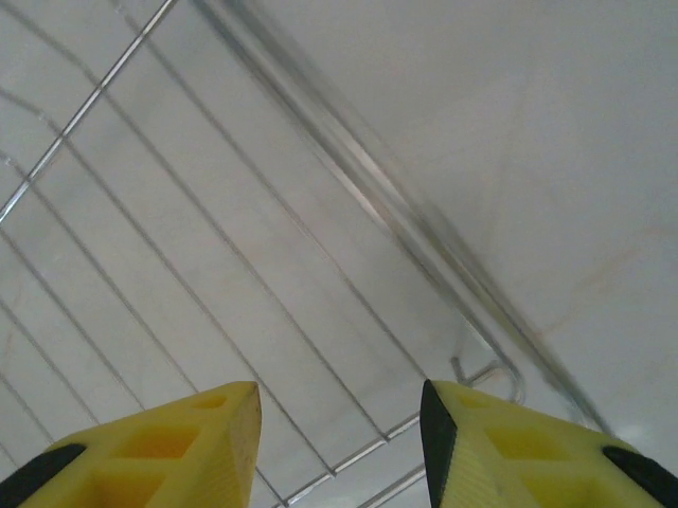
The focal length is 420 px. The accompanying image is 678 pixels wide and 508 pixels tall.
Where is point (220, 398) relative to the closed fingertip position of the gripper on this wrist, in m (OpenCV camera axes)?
(-0.024, -0.005, -0.013)

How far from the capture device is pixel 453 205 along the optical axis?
0.573 feet

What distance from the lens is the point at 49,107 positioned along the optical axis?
21.9cm

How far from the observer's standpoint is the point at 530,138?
0.540 ft

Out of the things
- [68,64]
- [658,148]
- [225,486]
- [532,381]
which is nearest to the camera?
[225,486]

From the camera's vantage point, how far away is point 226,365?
8.21 inches

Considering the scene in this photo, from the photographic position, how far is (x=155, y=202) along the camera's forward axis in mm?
209

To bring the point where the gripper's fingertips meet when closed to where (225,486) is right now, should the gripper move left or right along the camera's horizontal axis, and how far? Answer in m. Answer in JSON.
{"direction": "left", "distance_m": 0.020}

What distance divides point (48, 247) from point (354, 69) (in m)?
0.192

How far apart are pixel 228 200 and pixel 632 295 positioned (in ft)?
0.582

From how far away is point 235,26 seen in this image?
0.188 meters

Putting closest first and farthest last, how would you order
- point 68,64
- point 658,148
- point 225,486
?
point 225,486 → point 658,148 → point 68,64

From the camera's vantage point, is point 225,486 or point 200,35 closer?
point 225,486

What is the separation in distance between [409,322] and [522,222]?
6.3cm

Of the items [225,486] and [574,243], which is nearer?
[225,486]

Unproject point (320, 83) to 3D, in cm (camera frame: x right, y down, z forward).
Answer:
(-0.7, -7.5, 18.2)

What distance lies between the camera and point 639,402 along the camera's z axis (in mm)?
166

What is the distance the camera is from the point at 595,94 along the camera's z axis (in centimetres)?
15.7

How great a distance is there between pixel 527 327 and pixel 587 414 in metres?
0.044

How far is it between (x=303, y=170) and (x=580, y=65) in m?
0.118

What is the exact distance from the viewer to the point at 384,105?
177 mm

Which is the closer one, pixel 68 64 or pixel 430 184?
pixel 430 184

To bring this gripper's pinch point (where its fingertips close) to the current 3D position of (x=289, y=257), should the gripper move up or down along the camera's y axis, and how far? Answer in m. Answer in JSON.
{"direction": "up", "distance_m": 0.032}

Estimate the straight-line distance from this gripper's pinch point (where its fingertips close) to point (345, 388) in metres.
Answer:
0.105

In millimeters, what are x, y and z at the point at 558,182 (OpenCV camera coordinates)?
(88, -28, 164)

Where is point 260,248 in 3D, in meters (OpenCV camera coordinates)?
(-0.036, -0.003, 0.197)

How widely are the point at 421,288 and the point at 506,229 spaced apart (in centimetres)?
4.3
